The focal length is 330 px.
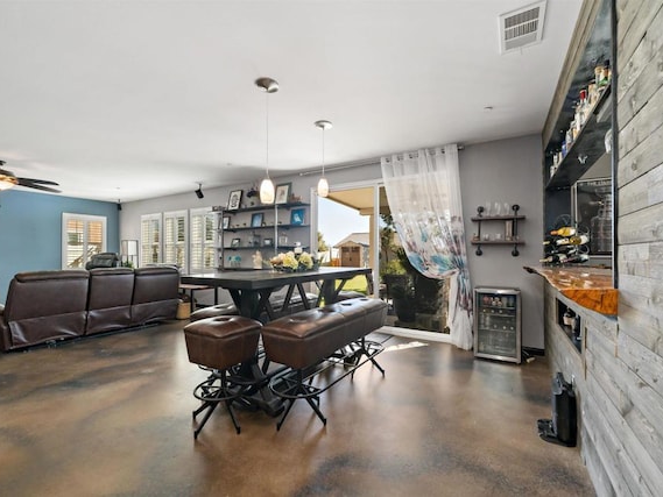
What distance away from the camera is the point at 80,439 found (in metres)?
2.16

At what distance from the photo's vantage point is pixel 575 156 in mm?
2586

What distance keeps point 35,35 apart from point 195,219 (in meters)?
5.69

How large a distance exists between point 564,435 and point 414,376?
134cm

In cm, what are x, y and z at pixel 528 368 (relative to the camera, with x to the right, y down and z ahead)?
(210, 128, 347)

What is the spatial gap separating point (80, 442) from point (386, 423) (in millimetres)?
2026

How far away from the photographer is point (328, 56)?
7.86 ft

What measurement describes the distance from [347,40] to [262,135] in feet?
6.83

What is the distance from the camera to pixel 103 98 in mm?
3116

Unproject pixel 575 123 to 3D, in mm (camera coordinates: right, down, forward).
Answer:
(1795, -919, 2393)

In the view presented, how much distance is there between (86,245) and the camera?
864 centimetres

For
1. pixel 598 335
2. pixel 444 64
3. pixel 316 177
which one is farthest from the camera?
pixel 316 177

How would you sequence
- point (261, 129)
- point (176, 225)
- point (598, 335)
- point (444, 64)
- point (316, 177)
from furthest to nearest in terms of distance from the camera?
1. point (176, 225)
2. point (316, 177)
3. point (261, 129)
4. point (444, 64)
5. point (598, 335)

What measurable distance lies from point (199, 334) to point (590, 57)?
3053mm

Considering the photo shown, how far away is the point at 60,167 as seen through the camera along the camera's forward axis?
556 centimetres

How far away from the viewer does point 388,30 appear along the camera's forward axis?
6.95 ft

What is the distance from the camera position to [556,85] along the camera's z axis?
2.79 m

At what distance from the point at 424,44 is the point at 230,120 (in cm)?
221

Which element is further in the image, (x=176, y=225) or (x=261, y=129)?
(x=176, y=225)

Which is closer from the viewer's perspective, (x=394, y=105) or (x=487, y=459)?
(x=487, y=459)

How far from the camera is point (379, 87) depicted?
286 cm

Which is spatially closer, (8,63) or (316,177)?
(8,63)

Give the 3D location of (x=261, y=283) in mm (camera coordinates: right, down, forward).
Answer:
(-503, 251, 2360)
